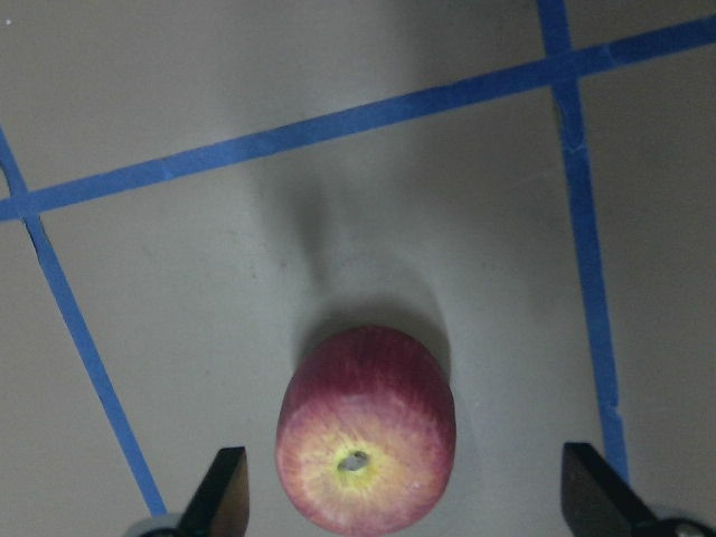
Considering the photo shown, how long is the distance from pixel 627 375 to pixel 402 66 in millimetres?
163

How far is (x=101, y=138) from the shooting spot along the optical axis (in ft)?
0.70

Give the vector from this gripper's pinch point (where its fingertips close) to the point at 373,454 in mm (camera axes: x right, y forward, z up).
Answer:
(-8, 25, -8)

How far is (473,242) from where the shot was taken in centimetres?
21.5

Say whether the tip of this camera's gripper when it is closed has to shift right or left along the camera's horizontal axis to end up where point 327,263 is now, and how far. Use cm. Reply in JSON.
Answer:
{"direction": "left", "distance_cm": 2.7}

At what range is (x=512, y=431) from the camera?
0.24m

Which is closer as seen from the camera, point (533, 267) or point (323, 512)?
point (323, 512)

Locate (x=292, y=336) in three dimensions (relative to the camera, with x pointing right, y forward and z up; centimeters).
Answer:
(-3.1, 23.6, -3.0)

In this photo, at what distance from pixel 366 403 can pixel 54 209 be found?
0.521ft

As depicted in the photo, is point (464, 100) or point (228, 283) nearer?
point (464, 100)

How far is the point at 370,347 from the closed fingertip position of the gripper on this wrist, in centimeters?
5.3

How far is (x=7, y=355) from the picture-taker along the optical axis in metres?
0.25

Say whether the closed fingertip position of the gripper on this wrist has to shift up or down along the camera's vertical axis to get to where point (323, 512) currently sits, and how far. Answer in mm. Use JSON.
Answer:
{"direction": "down", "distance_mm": 33}

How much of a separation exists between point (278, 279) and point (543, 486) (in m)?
0.16

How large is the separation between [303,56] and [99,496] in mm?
242

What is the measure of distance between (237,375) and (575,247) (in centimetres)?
16.0

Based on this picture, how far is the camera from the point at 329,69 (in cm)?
19.9

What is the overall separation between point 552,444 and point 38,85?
0.27m

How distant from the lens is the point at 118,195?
221mm

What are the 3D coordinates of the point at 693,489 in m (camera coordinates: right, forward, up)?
(0.156, 0.243, -0.103)

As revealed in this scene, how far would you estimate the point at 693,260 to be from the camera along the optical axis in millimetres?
211

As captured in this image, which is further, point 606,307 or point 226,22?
point 606,307

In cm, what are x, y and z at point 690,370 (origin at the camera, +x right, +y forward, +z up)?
(14.3, 22.5, -4.4)

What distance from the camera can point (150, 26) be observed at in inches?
7.85

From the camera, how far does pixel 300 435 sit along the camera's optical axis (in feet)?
0.62
